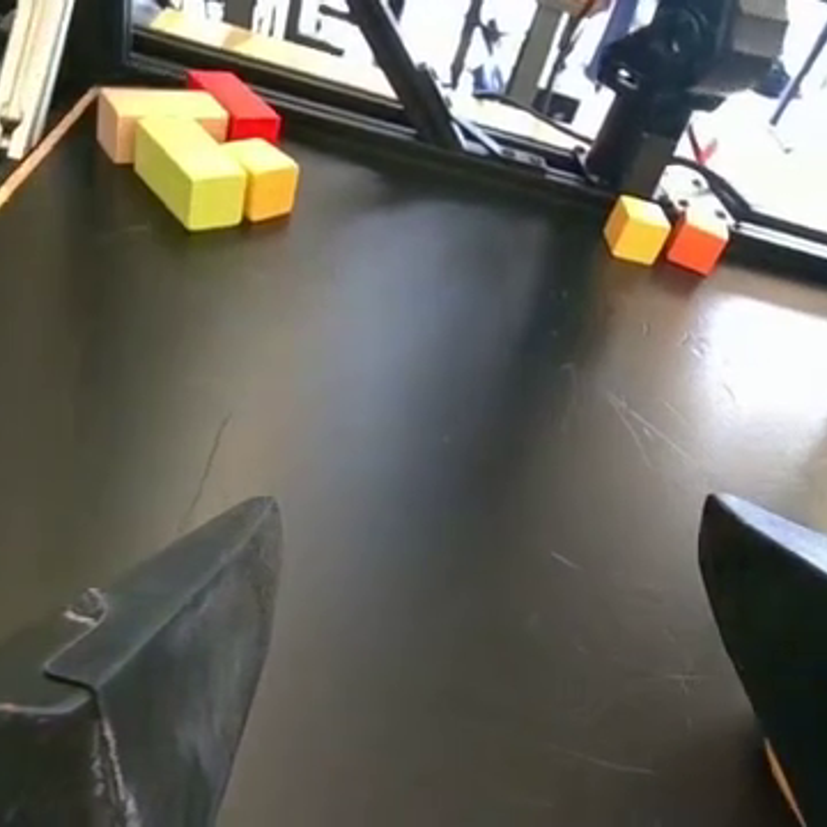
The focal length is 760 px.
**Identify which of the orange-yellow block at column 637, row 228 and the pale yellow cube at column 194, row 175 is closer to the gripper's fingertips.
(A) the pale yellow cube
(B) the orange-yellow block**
A

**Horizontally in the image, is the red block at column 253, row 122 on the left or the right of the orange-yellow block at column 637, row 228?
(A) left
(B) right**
A

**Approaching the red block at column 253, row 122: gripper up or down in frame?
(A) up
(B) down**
A

